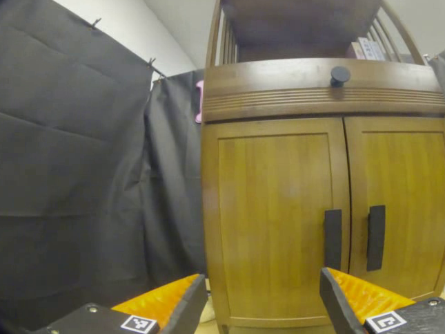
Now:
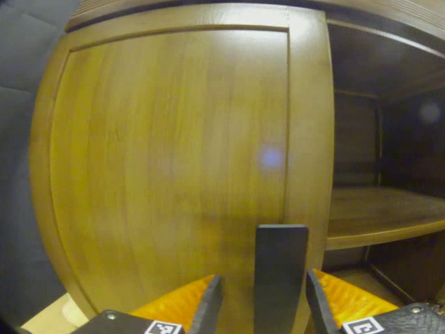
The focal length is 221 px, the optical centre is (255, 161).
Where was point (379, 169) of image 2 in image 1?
hidden
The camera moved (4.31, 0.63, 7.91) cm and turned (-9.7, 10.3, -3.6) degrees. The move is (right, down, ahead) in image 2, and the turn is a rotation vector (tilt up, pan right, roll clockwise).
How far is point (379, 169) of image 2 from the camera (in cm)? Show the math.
Match in image 1: hidden, so can't triangulate
Depth by eye ≈ 55.3 cm
